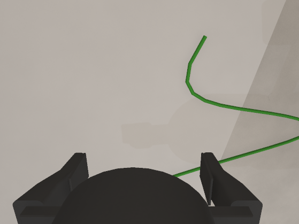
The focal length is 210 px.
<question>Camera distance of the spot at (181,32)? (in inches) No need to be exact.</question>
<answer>7 in.</answer>
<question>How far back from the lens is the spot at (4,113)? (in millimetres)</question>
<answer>172 mm.</answer>
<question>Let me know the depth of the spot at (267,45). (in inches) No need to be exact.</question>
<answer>7 in.</answer>
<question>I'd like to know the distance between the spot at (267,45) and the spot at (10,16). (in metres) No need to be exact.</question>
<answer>0.21 m.</answer>
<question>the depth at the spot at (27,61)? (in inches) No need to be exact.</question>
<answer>6 in.</answer>
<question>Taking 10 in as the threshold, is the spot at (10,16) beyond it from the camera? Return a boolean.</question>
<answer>False</answer>
